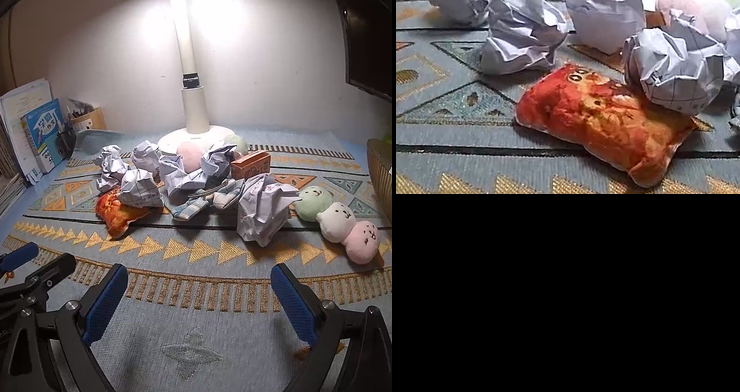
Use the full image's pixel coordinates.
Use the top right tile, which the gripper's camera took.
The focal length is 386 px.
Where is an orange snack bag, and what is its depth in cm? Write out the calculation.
Position in the image: (606, 125)
Opposite edges: (533, 84), (673, 156)
Apparent size = √((673 - 533)² + (156 - 84)²) = 157 px
Actual size ≈ 8.0 cm
Depth = focal length · actual size / apparent size = 386 · 8.0 / 157 = 19.7 cm
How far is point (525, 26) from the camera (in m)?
0.222
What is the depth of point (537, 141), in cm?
19.7
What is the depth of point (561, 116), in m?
0.188
